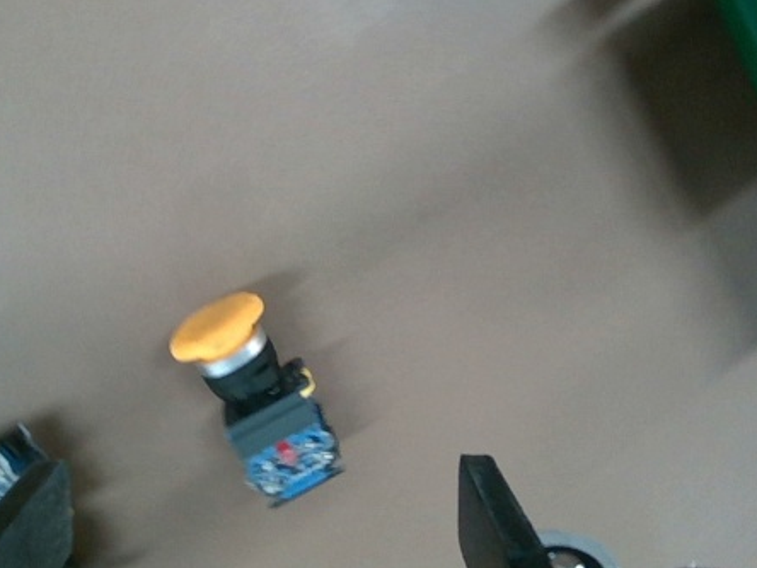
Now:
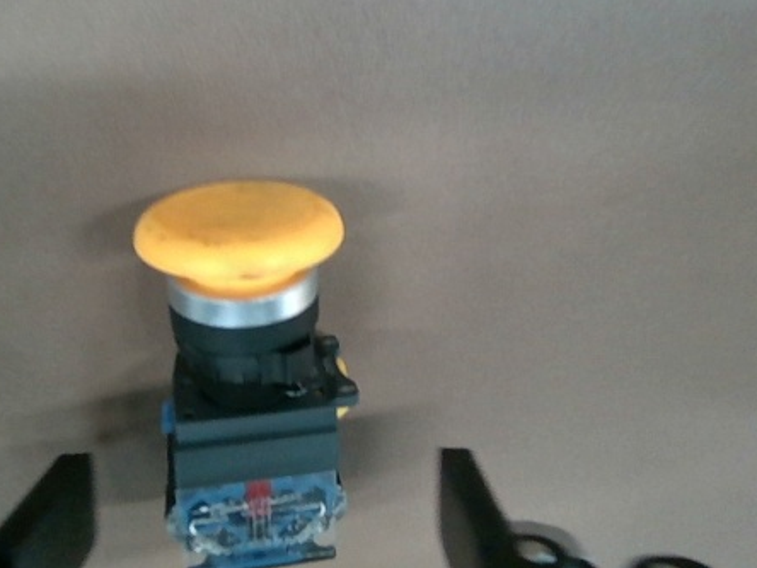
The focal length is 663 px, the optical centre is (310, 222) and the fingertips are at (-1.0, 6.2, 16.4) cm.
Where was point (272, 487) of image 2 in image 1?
[288, 443]
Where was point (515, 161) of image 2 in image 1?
[353, 227]
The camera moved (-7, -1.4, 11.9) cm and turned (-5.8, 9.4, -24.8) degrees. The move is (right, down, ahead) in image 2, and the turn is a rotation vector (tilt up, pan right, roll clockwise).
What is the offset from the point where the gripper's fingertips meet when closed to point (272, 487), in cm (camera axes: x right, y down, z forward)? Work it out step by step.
Match in image 1: (288, 443)
Lens distortion: small
With the camera's turn undone = (288, 443) rotated by (5.8, -9.4, 24.8) degrees = (105, 325)
Parallax in x = 105 - 272 = -167 px
Pixels from centre = 105 - 310 = -205 px
Depth = (focal length · move right - pixels from centre · move ahead) / parallax = (663 · (-7) - (-205) · 11.9) / (-167) = (-4641 - (-2439.5)) / (-167) = -2201.5 / (-167) = 13.2 cm
Right of the camera = (x - centre x) · depth / focal length = (272 - 310) · 13.2 / 663 = -0.8 cm
Down from the camera = (y - centre y) · depth / focal length = (487 - 222) · 13.2 / 663 = 5.3 cm
Offset = (right, down, depth) - fingertips = (-0.8, 5.3, 13.2) - (-1.0, 6.2, 16.4) = (0.2, -0.9, -3.2) cm
Between the fingers? maybe
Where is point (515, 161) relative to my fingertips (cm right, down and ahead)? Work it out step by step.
Match in image 1: (353, 227)
Lens distortion: small
With the camera's turn undone = (353, 227) rotated by (5.8, -9.4, 24.8) degrees = (256, 156)
Parallax in x = 256 - 515 = -259 px
Pixels from centre = 256 - 310 = -54 px
Depth = (focal length · move right - pixels from centre · move ahead) / parallax = (663 · (-7) - (-54) · 11.9) / (-259) = (-4641 - (-642.6)) / (-259) = -3998.4 / (-259) = 15.4 cm
Right of the camera = (x - centre x) · depth / focal length = (515 - 310) · 15.4 / 663 = 4.8 cm
Down from the camera = (y - centre y) · depth / focal length = (161 - 222) · 15.4 / 663 = -1.4 cm
Offset = (right, down, depth) - fingertips = (4.8, -1.4, 15.4) - (-1.0, 6.2, 16.4) = (5.8, -7.6, -1.0) cm
Between the fingers? no
